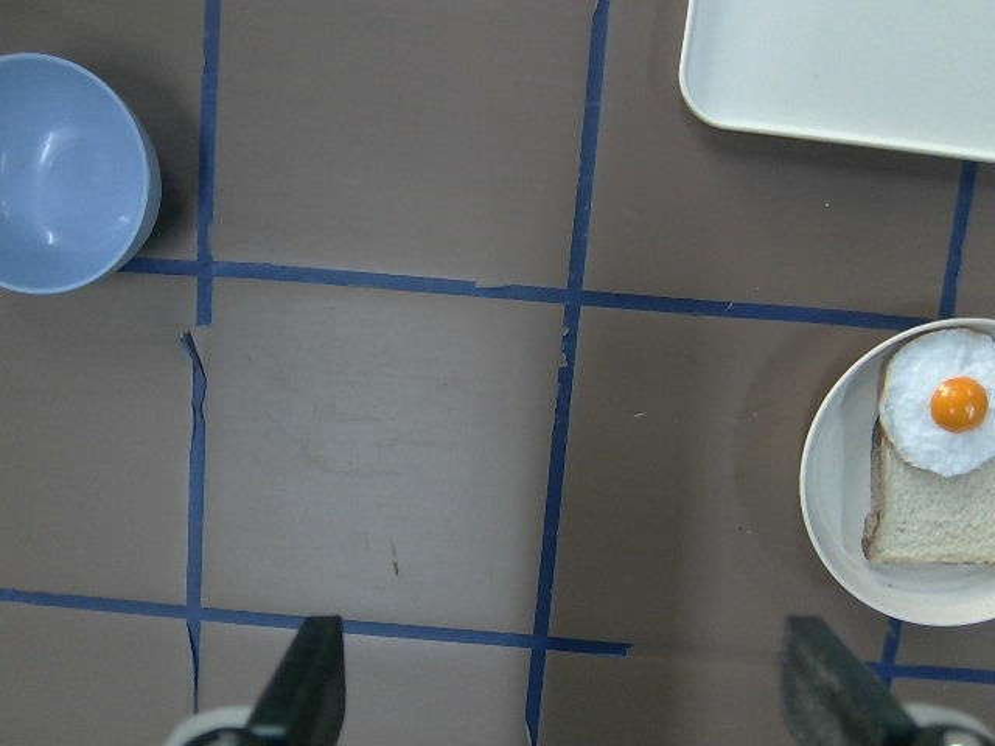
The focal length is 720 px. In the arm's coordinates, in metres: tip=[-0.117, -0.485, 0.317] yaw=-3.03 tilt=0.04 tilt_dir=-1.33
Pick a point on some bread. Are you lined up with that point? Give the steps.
Bread: pixel (927, 516)
Going straight down, the gripper lands at: (527, 425)
Gap right in the picture ≈ 0.254 m
Gap up in the picture ≈ -0.062 m
Picture right, in the arm's axes = (cos(yaw), sin(yaw)) = (cos(-3.03), sin(-3.03)) = (-0.994, -0.111)
Picture up, in the arm's axes = (-sin(yaw), cos(yaw)) = (0.111, -0.994)
Move = gap right × picture right + gap up × picture up = 0.254 × (-0.994, -0.111) + (-0.062) × (0.111, -0.994) = (-0.259, 0.033) m
Target = tip + move = (-0.117, -0.485) + (-0.259, 0.033) = (-0.376, -0.452) m
Length of the move = √((-0.259)² + 0.033²) = 0.261 m
Lined up (within 0.02 m)? 0.261 ≥ 0.02, so no
